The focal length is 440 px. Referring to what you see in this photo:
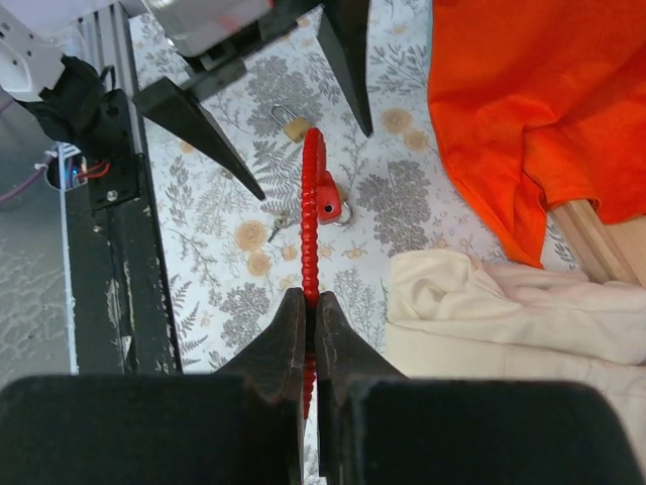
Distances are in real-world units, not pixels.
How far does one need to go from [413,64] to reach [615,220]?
0.32 metres

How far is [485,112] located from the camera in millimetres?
488

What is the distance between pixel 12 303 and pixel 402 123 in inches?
21.94

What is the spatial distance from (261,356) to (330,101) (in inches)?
21.72

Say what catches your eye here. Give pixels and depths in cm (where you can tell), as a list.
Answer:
- beige cloth (531,313): 37.7 cm
- red coiled cable (312,217)

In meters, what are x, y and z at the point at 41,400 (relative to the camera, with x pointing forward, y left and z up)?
(0.033, 0.022, -0.012)

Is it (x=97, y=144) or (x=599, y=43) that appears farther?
(x=97, y=144)

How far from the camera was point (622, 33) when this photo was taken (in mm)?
380

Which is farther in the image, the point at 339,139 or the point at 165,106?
the point at 339,139

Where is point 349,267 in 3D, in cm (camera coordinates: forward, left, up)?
(50.5, -3.0, -2.9)

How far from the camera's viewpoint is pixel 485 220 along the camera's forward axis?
1.560 ft

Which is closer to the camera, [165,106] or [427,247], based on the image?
[165,106]

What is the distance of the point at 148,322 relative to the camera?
1.699 ft

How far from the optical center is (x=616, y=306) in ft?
1.20

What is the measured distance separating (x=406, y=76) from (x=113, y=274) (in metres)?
0.46

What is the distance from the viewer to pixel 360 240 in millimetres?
515

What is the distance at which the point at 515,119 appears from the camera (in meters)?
0.47

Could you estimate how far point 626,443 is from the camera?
32 millimetres
